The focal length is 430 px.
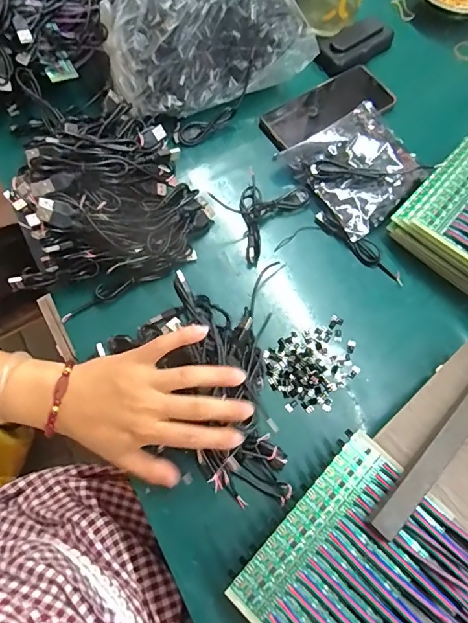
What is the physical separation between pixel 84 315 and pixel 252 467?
21.7cm

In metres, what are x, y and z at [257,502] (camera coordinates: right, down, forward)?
(0.020, 0.165, 0.375)

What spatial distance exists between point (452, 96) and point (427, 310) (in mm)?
308

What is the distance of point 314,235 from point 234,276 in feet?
0.34

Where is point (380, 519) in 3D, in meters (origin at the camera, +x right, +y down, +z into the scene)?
(0.111, 0.158, 0.330)

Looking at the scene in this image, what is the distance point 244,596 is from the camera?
0.32 meters

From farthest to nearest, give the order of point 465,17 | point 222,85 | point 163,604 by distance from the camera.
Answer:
point 465,17 → point 222,85 → point 163,604

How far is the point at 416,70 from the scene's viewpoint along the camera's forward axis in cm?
57.4

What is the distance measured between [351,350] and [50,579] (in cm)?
33.5

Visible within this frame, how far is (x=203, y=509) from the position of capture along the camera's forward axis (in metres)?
0.37

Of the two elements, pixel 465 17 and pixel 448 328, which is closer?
pixel 448 328

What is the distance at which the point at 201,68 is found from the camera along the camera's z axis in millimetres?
488

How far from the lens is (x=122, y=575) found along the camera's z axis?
416 millimetres

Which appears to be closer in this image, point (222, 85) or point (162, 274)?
point (162, 274)

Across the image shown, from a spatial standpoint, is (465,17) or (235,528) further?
(465,17)

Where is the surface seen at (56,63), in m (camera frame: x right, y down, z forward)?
(-0.204, -0.286, 0.500)

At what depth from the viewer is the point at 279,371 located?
1.375ft

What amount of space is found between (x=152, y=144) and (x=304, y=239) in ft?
0.63

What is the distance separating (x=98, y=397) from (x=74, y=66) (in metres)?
0.40

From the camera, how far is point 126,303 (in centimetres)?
43.6

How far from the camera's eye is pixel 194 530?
0.37m

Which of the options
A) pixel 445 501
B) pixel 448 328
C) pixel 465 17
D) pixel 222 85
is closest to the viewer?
pixel 445 501

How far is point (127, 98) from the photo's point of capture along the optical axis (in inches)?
19.22
